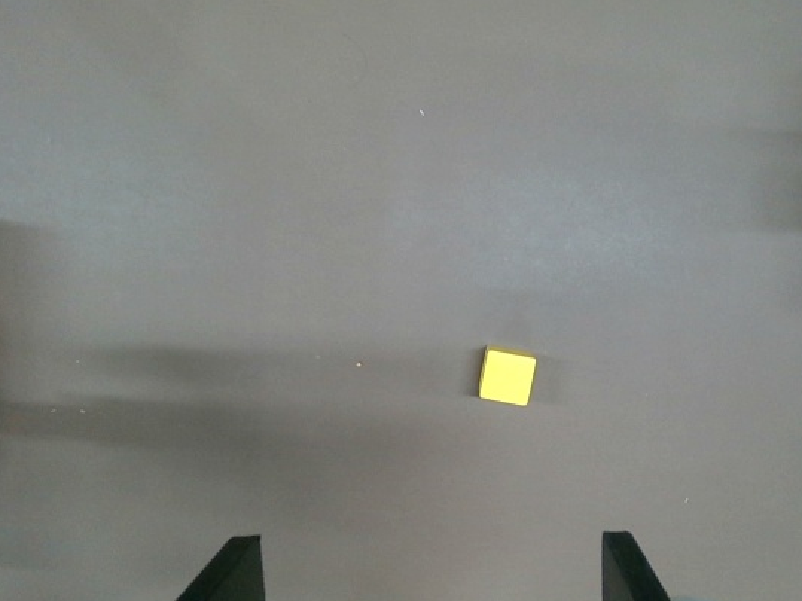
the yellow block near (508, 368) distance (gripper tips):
41.5 cm
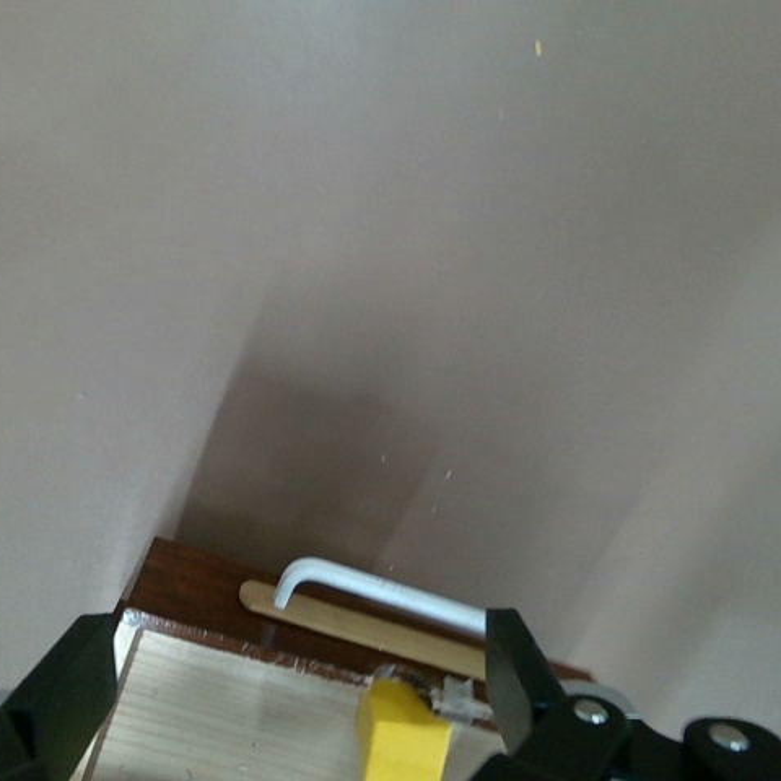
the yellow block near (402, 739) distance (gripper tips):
26.6 cm
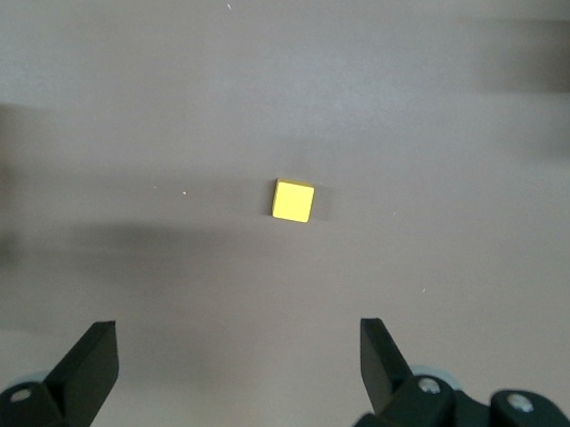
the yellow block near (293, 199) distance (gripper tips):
40.4 cm
